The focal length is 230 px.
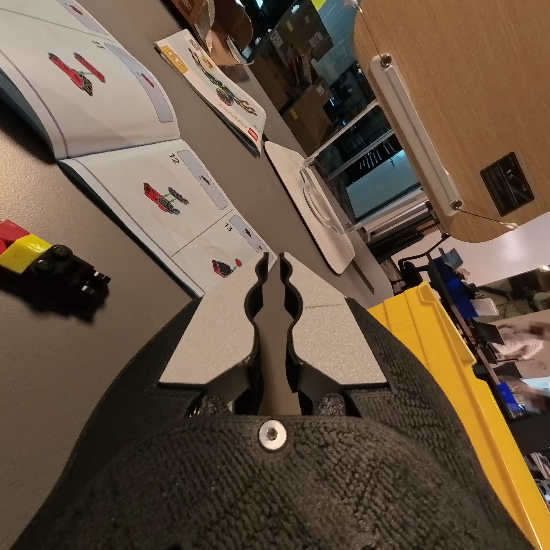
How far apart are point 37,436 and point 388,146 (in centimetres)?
529.1

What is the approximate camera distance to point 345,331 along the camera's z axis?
0.263 ft

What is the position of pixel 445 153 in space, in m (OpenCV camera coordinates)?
(0.218, -0.155, 0.296)

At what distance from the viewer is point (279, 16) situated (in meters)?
2.87

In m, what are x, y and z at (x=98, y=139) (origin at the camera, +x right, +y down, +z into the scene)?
(-0.101, -0.077, 0.132)

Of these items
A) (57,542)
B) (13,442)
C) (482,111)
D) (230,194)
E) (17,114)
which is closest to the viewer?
(57,542)

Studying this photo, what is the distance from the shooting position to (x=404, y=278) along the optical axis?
9.715 feet

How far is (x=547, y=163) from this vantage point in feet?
0.94

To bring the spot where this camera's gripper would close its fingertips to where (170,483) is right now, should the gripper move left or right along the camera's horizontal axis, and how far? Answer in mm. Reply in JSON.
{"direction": "left", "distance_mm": 19}

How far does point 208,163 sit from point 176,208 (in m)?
0.08

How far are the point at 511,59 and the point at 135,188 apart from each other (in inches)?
16.43

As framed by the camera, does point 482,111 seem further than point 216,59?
No

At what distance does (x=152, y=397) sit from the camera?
6.1 cm

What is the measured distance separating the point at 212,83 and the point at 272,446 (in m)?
0.36

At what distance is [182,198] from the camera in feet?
0.56

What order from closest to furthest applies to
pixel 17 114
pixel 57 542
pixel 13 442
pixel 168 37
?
1. pixel 57 542
2. pixel 13 442
3. pixel 17 114
4. pixel 168 37

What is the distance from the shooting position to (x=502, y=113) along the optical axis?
0.906 feet

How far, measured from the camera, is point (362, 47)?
0.900 ft

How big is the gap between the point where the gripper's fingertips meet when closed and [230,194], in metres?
0.10

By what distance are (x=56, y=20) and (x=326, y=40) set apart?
4134mm

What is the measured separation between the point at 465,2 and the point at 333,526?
1.461ft

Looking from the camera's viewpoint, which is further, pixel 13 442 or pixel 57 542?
pixel 13 442

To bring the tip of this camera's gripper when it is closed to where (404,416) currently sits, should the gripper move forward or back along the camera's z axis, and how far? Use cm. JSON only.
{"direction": "back", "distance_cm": 9.6}

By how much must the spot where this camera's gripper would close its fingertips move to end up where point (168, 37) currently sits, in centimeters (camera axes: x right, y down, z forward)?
(-11.3, -23.9, 9.3)

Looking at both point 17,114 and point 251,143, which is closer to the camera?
point 17,114

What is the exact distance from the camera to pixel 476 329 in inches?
81.54

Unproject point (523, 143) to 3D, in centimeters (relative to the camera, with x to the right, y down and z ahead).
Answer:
(30.4, -16.1, 28.2)
